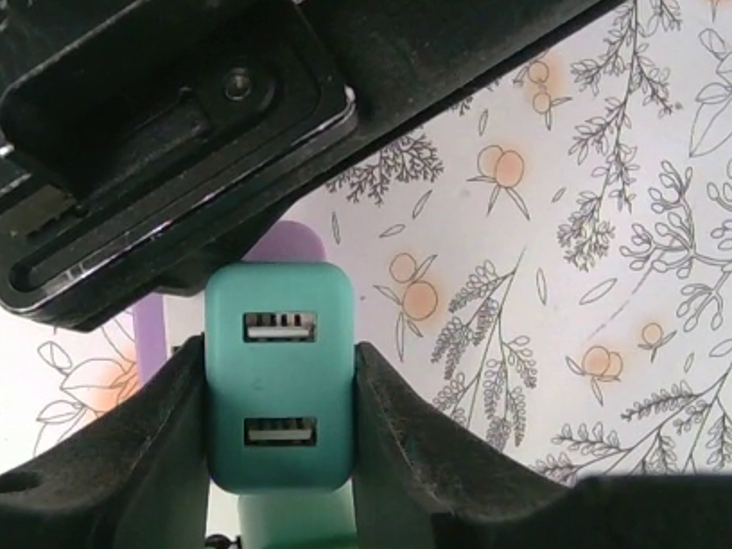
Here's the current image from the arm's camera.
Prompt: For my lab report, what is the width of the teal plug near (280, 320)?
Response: 25 mm

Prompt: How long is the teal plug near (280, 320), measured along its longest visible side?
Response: 39 mm

